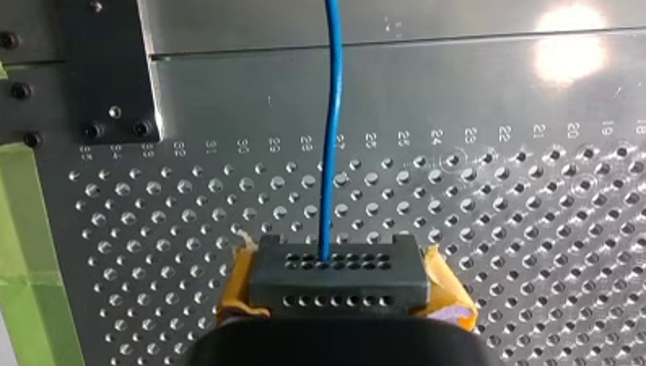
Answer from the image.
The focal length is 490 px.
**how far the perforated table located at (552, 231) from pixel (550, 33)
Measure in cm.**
Going straight from the perforated table located at (552, 231) to pixel (550, 33) covers 12.1 cm.

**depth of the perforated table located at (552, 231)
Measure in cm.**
In this image, the depth of the perforated table located at (552, 231) is roughly 31.1 cm.

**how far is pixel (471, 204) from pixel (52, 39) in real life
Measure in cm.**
The direct distance between pixel (52, 39) and pixel (471, 204) works out to 27.2 cm.

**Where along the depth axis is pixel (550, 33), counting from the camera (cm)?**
From where the picture was taken, pixel (550, 33) is about 27.8 cm away.

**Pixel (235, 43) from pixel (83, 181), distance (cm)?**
A straight line from pixel (235, 43) to pixel (83, 181) would be 13.3 cm long.

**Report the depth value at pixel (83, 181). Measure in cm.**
From where the picture was taken, pixel (83, 181) is about 31.8 cm away.

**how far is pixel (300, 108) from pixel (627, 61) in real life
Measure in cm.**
The direct distance between pixel (627, 61) and pixel (300, 108) works out to 19.0 cm.

